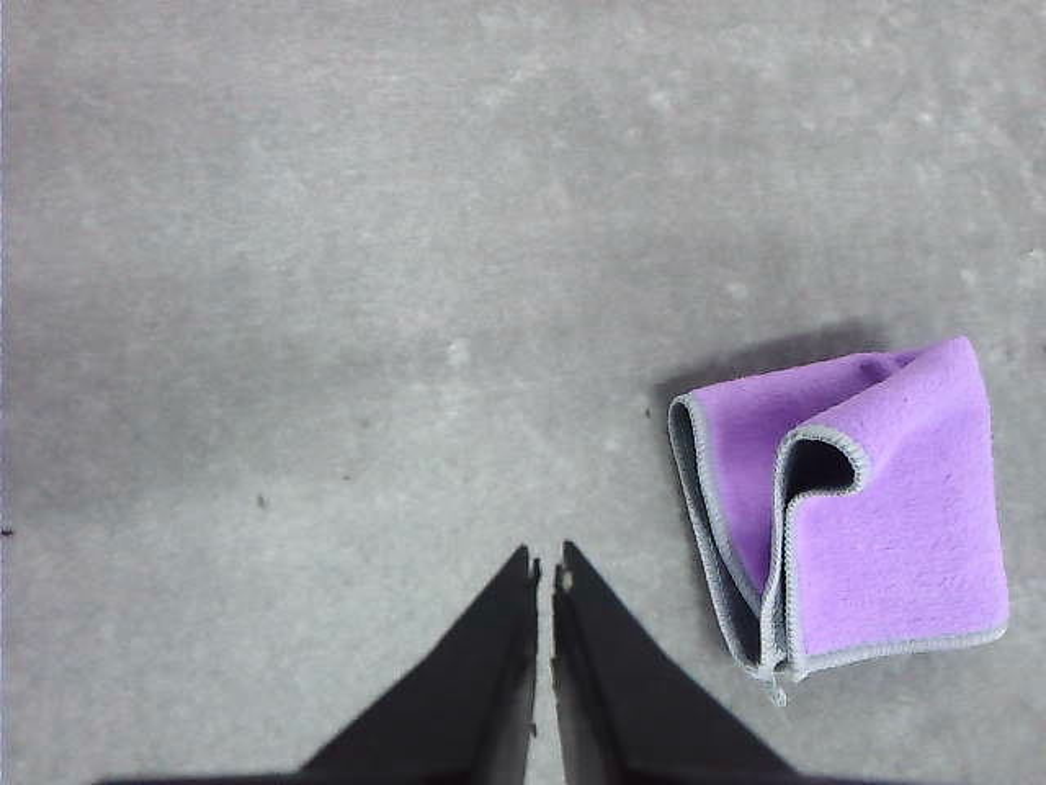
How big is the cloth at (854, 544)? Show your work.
Actual size ~ 11.9 cm
Opposite edges: (818, 363), (876, 655)
Size in the image = sqrt((876 - 818)**2 + (655 - 363)**2) = 298 px
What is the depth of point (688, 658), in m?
0.291
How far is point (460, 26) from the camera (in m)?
0.307
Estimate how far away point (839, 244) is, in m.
0.345
